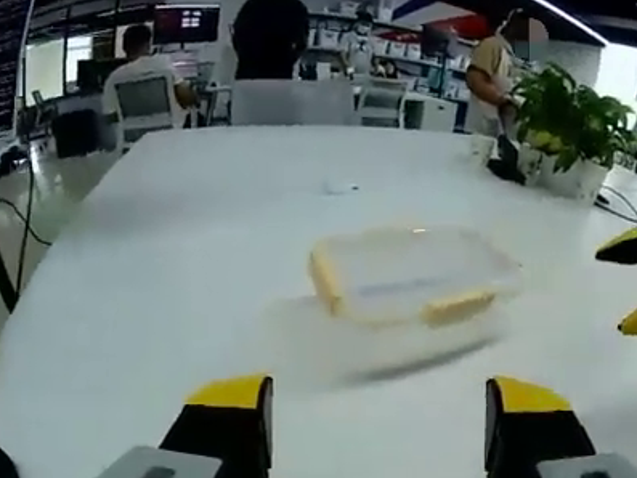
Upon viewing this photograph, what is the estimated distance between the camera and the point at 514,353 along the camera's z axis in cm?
26.3

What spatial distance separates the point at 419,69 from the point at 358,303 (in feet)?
18.158

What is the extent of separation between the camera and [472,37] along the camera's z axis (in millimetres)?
5376

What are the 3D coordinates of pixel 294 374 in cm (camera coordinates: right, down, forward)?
(-2.2, 10.6, 25.1)

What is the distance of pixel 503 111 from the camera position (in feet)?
4.498

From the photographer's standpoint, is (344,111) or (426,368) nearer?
(426,368)

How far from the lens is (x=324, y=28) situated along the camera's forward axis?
5.024m

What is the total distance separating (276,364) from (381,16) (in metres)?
6.503

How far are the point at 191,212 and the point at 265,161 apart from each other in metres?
0.278

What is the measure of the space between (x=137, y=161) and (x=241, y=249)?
490 millimetres

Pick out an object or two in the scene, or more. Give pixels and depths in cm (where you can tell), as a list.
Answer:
- white table (194, 310): 30.8 cm
- clear plastic food container (411, 275)
- potted plant (573, 132): 60.7 cm

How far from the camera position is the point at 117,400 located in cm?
20.8

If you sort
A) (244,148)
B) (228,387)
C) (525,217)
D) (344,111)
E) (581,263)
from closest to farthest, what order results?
1. (228,387)
2. (581,263)
3. (525,217)
4. (244,148)
5. (344,111)

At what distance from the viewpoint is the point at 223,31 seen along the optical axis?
477.5 centimetres

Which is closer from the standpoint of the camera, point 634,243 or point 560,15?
point 634,243

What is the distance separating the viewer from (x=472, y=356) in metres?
0.264

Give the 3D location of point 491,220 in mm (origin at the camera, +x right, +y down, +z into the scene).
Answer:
(292, -30, 522)

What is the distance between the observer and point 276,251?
40.9cm
